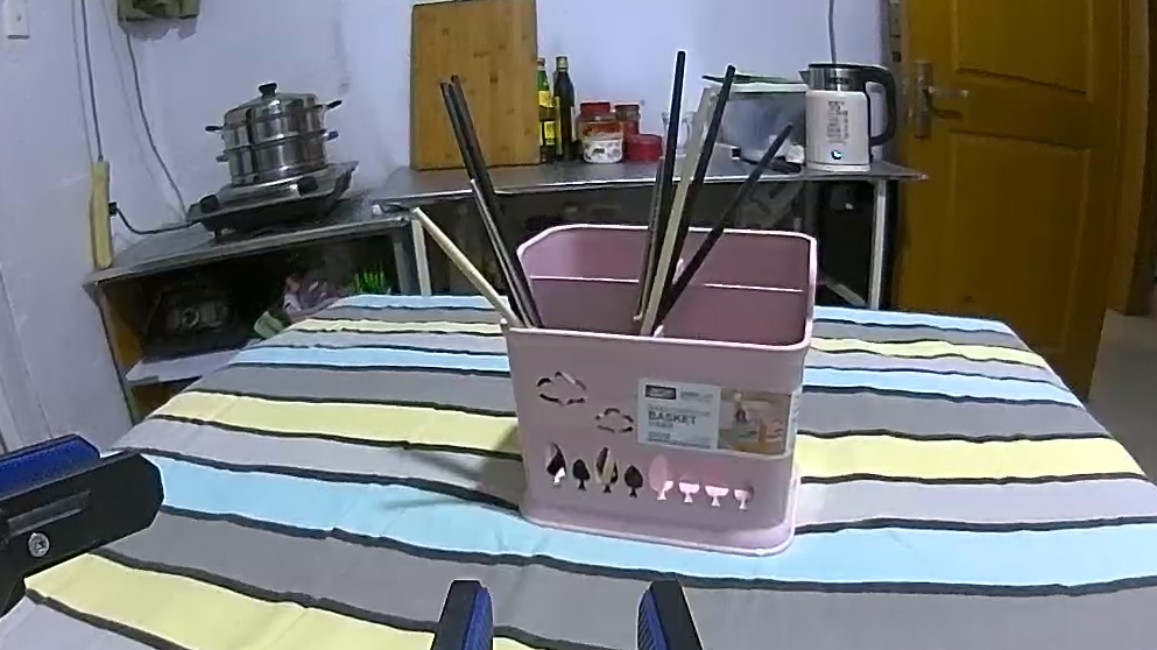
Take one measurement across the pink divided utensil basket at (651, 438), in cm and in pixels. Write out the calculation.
Actual size ≈ 13.7 cm
Opposite edges: (511, 369), (799, 395)
Apparent size = sqrt((799 - 511)^2 + (395 - 369)^2) = 289 px
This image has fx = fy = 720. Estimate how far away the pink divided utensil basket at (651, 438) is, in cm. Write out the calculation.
Distance = focal length * actual size / apparent size = 720 * 13.7 / 289 = 34.1 cm
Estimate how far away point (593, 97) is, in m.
1.68
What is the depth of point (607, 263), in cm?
39.9
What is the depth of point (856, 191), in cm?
157.8
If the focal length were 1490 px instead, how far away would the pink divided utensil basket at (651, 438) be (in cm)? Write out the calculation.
Distance = focal length * actual size / apparent size = 1490 * 13.7 / 289 = 70.6 cm
